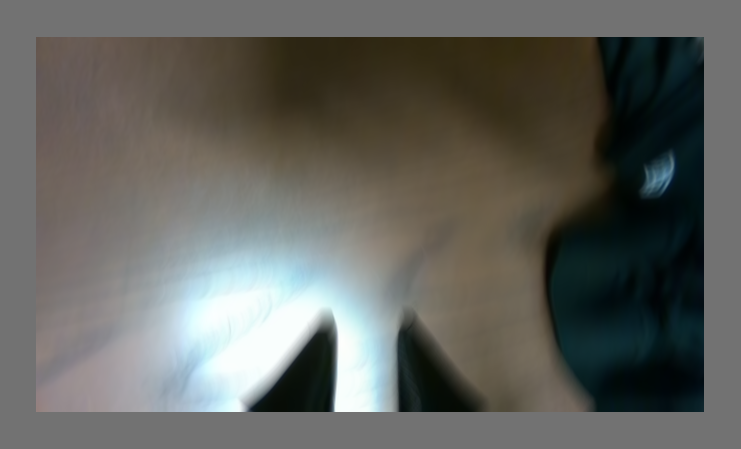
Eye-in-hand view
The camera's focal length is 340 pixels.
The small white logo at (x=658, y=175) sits 21.4 centimetres from the camera.
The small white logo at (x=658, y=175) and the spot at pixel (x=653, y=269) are 7.0 centimetres apart.
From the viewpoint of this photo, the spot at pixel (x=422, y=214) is 20.7 centimetres away.
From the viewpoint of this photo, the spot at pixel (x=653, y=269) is 23.7 centimetres away.
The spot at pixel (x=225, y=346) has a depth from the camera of 19.4 centimetres.
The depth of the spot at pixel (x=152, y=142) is 16.8 centimetres.
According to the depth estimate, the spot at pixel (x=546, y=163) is 22.1 centimetres from the camera.
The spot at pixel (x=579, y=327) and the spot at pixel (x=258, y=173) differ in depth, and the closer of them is the spot at pixel (x=258, y=173).
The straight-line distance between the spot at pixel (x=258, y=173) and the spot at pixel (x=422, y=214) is 9.8 centimetres.
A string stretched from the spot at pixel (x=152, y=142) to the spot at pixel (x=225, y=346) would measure 11.8 centimetres.
